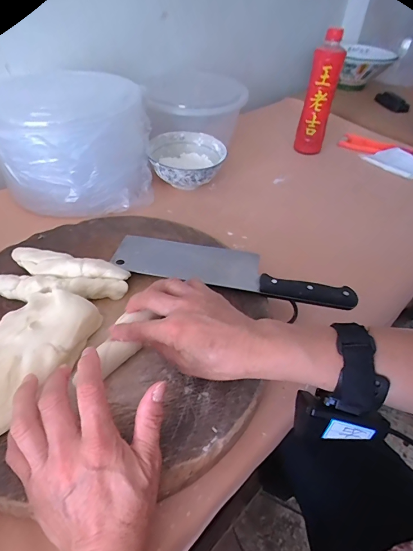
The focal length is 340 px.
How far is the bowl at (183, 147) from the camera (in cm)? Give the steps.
Edges: (148, 156), (226, 156)
Real span parallel to the image plane ≈ 14.6 cm
Apparent span = 226 - 148 = 78 px
Depth = focal length · real span / apparent span = 340 · 14.6 / 78 = 63.6 cm
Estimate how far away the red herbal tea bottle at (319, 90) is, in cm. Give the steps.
Edges: (337, 27), (303, 154)
Real span parallel to the image plane ≈ 26.8 cm
Apparent span = √((337 - 303)² + (154 - 27)²) = 131 px
Depth = focal length · real span / apparent span = 340 · 26.8 / 131 = 69.6 cm
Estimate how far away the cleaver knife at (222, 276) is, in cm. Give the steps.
Edges: (115, 250), (356, 294)
Real span parallel to the image plane ≈ 30.6 cm
Apparent span = √((356 - 115)² + (294 - 250)²) = 245 px
Depth = focal length · real span / apparent span = 340 · 30.6 / 245 = 42.5 cm
